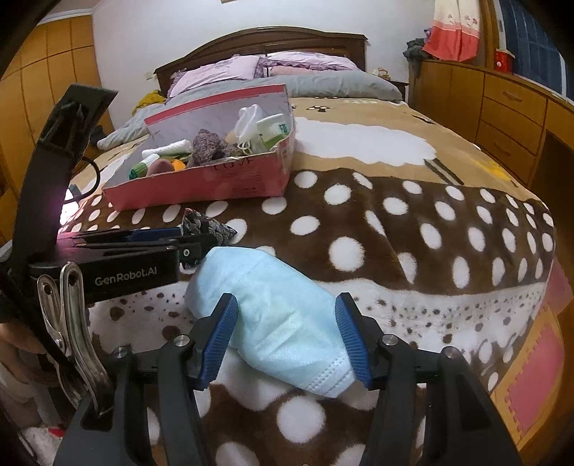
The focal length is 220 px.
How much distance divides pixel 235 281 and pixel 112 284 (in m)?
0.070

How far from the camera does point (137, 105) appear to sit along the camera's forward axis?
5.040 ft

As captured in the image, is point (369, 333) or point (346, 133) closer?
point (369, 333)

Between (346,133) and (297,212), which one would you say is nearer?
(297,212)

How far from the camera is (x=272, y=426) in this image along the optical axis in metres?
0.089

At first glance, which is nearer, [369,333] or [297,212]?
[369,333]

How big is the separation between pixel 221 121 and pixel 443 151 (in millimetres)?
397

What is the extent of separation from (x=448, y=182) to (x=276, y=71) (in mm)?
1444

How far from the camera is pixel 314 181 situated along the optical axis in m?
0.237

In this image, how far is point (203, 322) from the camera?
0.285 feet

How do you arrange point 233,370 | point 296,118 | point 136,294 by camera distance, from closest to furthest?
point 233,370 < point 136,294 < point 296,118

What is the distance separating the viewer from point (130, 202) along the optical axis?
253mm

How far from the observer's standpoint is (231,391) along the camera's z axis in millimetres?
104

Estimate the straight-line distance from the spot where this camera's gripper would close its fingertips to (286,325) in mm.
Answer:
26

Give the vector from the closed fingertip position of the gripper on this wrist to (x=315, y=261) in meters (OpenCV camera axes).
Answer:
(0.019, -0.022, 0.029)

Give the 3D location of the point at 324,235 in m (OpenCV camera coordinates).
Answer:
(0.030, -0.004, 0.174)

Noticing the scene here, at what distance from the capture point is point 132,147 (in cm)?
67.5

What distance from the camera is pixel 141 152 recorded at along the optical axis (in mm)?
318

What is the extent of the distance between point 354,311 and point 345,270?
0.057 m

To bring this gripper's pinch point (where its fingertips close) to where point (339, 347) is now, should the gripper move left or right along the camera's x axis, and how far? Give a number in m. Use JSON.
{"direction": "right", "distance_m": 0.024}

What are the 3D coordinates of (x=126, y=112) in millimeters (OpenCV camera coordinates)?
(-1977, -1578, 1819)

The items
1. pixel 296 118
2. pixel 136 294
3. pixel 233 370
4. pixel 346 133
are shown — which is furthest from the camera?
pixel 296 118

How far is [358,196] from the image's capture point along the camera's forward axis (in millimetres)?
201

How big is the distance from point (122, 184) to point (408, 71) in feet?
8.118

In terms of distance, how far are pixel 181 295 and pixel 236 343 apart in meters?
0.074

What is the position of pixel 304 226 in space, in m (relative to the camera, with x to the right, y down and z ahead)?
(0.014, -0.012, 0.189)

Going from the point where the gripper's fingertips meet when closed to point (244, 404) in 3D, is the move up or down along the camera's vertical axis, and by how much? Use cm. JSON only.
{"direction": "down", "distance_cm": 5.7}
